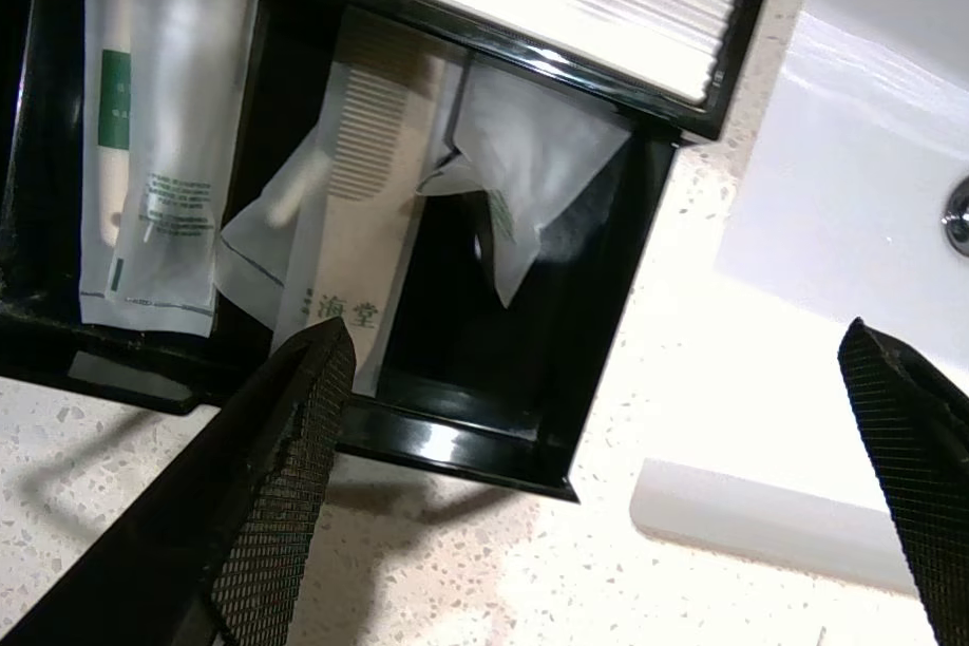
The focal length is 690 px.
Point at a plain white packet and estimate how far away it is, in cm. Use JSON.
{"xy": [192, 25], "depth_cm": 20.6}
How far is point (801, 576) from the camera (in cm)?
32.3
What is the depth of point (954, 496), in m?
0.092
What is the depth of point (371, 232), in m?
0.235
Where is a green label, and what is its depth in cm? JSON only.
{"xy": [113, 115], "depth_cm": 20.7}
